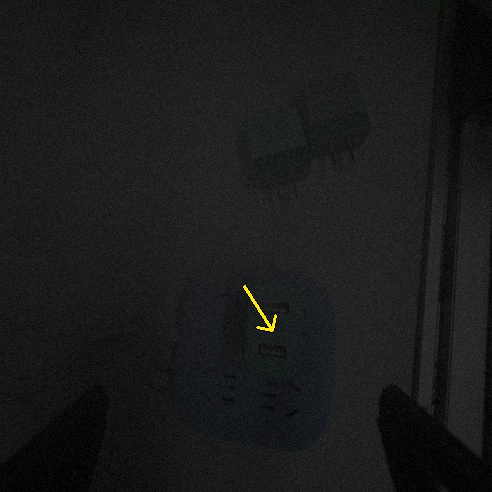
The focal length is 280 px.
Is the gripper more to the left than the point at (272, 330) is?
Yes.
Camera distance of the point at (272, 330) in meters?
0.128
